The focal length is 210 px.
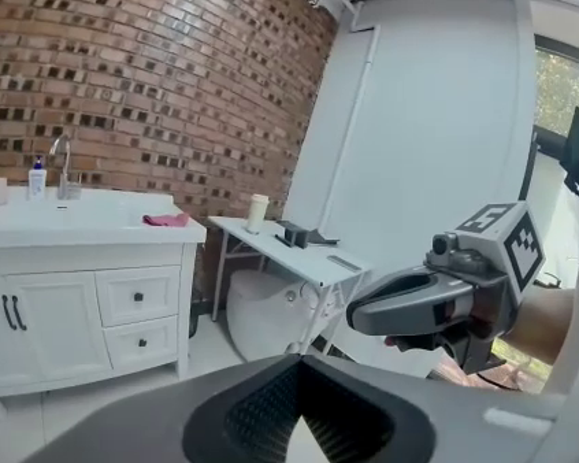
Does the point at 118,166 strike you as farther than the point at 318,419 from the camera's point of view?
Yes

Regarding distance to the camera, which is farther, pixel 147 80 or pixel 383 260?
pixel 383 260

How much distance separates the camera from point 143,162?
90.6 centimetres

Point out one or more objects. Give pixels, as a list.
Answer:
- cabinet [62,302]

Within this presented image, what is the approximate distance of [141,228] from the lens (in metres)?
0.593

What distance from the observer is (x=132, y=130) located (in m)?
0.812

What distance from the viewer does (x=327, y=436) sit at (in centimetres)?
7.0

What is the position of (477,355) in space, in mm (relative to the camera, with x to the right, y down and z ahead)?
(184, 117, 136)

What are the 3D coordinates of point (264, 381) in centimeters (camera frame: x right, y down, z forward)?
(-1.0, 6.0, 7.0)

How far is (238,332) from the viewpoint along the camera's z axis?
3.460 ft

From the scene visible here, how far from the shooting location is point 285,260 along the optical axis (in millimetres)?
850

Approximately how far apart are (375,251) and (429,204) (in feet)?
1.427

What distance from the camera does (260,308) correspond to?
3.228 ft

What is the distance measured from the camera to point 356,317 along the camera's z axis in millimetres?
165

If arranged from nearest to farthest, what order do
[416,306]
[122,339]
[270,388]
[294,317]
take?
[270,388], [416,306], [122,339], [294,317]

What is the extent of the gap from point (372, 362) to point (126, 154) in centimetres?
183.4

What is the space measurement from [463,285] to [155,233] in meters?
0.773

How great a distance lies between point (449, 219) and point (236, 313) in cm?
131.7
